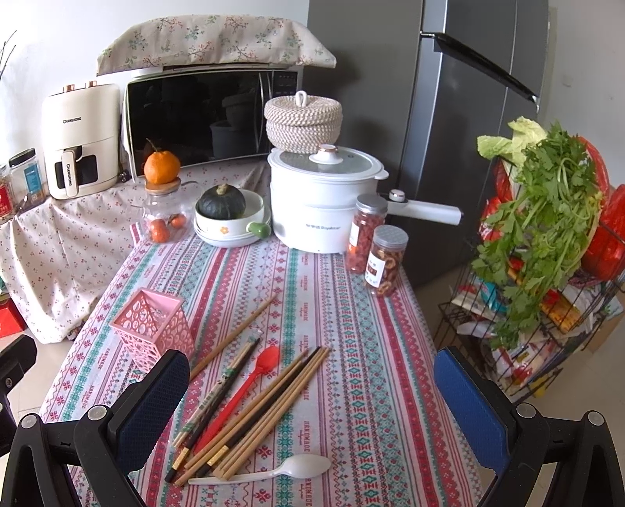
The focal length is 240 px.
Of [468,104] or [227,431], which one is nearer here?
[227,431]

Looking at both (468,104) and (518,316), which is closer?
(518,316)

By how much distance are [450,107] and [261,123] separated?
52.3 cm

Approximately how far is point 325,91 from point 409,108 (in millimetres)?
354

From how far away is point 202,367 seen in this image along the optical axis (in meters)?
0.362

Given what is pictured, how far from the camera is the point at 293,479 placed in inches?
9.78

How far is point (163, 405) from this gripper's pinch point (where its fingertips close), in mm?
74

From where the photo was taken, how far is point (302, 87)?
802mm

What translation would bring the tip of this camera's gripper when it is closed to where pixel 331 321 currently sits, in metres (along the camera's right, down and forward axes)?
(0.028, 0.064, 0.332)

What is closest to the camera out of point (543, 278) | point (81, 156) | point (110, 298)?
point (543, 278)

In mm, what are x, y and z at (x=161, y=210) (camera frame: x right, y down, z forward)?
(-346, -116, 571)

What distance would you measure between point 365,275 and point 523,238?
318 millimetres

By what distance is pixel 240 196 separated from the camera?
0.593m

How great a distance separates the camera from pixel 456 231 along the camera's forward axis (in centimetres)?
97.1

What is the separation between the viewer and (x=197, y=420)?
0.961ft

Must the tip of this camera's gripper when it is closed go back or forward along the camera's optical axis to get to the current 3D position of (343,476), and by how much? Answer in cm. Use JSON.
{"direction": "forward", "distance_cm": 12.4}

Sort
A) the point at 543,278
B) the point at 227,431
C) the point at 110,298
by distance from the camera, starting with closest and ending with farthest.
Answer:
the point at 543,278, the point at 227,431, the point at 110,298

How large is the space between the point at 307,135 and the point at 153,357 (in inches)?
19.26

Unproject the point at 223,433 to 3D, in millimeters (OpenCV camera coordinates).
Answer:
(-109, 208, 283)

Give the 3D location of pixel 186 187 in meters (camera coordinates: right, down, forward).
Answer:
(-0.299, -0.175, 0.607)

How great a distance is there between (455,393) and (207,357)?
0.364m

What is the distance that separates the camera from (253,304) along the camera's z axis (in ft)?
1.571

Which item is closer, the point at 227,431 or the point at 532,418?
the point at 532,418

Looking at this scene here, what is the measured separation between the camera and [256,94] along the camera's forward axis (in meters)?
0.661

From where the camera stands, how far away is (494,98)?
2.315 feet

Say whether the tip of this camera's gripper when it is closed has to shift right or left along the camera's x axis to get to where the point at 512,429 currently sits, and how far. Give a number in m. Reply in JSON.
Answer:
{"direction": "right", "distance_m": 0.055}

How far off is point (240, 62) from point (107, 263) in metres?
0.679
